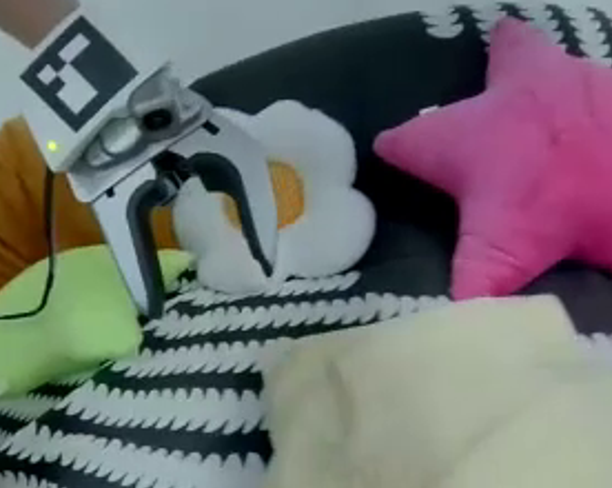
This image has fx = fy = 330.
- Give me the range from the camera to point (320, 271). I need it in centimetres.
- 42.9 cm
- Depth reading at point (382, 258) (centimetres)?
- 43.0 cm
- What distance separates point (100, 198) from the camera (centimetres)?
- 21.0 cm
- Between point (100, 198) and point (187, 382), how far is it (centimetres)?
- 18.3 cm
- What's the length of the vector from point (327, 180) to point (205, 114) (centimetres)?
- 27.4 cm
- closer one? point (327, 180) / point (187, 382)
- point (187, 382)
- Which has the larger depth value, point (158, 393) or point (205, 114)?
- point (158, 393)
